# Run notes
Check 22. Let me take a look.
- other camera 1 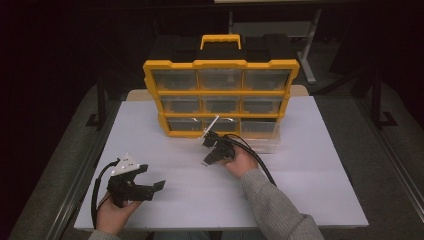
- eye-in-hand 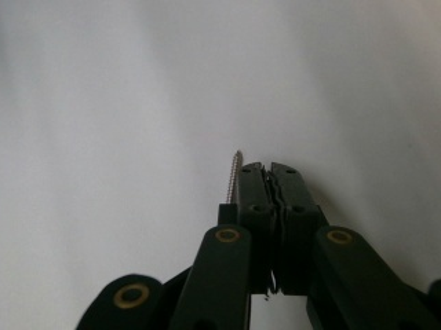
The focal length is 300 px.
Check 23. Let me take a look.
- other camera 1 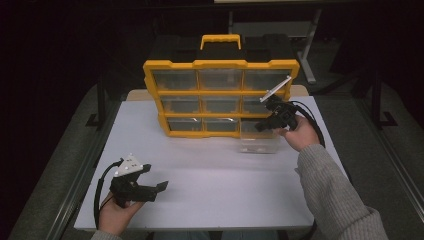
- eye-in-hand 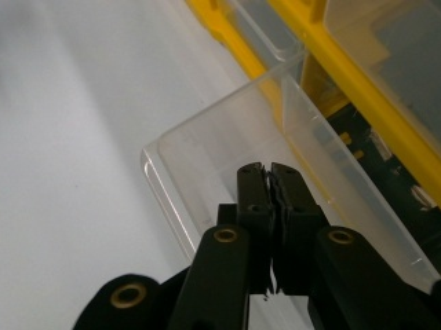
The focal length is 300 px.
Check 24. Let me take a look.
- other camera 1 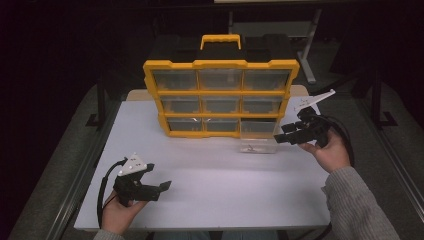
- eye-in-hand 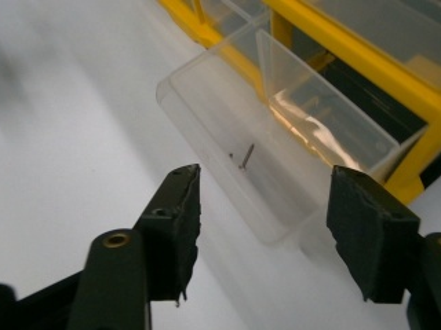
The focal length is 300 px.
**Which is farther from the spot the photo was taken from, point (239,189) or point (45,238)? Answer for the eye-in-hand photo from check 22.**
Point (45,238).

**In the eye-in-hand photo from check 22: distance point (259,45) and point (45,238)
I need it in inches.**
4.9 in.

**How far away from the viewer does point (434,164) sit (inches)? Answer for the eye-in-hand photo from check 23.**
4.0 in.

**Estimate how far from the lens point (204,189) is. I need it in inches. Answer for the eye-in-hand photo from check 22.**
4.7 in.

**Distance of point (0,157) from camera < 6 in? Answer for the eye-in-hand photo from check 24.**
No.

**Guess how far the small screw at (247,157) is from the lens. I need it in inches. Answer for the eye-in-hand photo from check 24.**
10.4 in.

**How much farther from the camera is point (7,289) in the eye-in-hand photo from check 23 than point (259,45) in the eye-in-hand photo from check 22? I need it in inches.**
4.5 in.

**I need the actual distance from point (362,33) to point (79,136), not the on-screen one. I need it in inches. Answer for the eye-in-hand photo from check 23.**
9.4 in.

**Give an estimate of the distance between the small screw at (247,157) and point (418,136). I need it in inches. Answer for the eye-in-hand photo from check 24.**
5.6 in.

